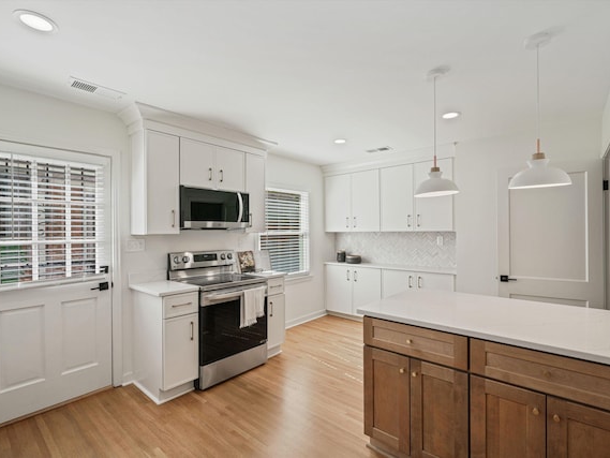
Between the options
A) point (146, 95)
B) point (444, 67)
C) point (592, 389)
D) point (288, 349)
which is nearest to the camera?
point (592, 389)

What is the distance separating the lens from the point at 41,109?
2602mm

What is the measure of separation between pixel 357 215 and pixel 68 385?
13.0 feet

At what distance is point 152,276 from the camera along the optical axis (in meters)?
3.19

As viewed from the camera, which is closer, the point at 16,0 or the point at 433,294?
the point at 16,0

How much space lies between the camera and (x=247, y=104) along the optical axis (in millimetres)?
2791

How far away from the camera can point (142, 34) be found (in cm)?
180

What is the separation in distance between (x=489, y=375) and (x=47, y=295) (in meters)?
3.18

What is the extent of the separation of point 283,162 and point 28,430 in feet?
12.4

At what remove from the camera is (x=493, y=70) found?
216 cm

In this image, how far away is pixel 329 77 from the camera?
90.1 inches

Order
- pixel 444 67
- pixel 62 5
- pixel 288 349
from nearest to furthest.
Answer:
pixel 62 5
pixel 444 67
pixel 288 349

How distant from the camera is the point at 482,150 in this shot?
3.75m

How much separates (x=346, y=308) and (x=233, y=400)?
2.71 metres

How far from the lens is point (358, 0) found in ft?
4.97

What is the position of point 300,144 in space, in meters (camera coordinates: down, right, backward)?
(-1.08, -0.05, -4.06)

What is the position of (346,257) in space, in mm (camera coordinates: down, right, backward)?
(483, 704, -5312)

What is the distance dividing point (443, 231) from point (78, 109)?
4163mm

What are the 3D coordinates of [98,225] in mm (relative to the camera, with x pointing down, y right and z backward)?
(-30, -1863, -2908)

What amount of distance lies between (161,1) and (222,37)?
1.17ft

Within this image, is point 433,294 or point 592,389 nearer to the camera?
point 592,389

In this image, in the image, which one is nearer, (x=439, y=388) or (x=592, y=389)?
(x=592, y=389)

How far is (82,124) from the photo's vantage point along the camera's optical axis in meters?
2.81
